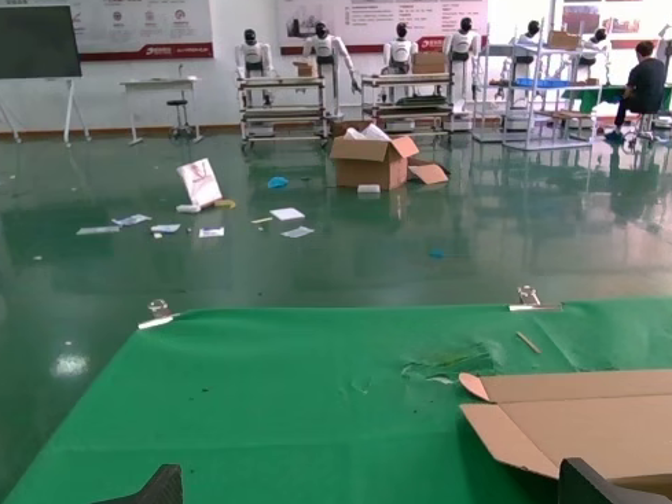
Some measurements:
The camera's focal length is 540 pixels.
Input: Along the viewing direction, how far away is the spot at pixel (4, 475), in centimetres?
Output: 141.0cm
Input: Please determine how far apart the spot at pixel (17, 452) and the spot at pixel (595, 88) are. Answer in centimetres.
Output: 547.3cm
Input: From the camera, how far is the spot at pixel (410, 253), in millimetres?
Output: 2977mm
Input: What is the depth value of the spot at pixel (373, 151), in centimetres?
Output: 412.2cm
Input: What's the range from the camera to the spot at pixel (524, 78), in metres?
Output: 5.301m
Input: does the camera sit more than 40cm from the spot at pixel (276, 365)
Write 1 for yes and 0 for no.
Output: 1
